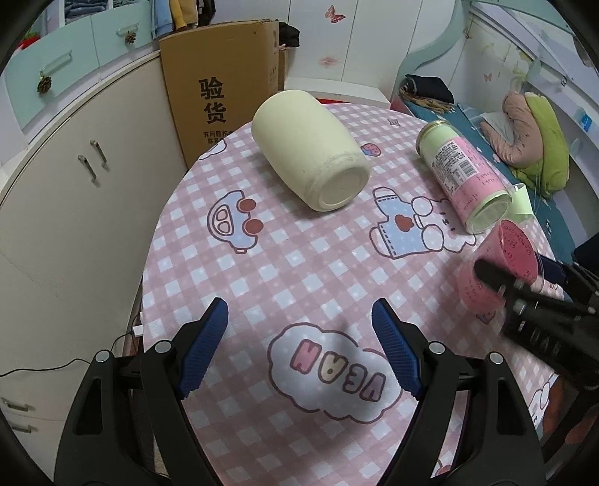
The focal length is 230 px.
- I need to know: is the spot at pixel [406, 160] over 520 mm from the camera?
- No.
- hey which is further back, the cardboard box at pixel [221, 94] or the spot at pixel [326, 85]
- The spot at pixel [326, 85].
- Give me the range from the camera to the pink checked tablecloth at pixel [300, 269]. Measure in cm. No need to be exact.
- 17 cm.
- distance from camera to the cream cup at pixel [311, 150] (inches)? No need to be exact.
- 6 in.
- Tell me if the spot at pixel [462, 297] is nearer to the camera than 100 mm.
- No.
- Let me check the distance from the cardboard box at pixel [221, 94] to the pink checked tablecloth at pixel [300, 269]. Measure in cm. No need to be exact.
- 91 cm.
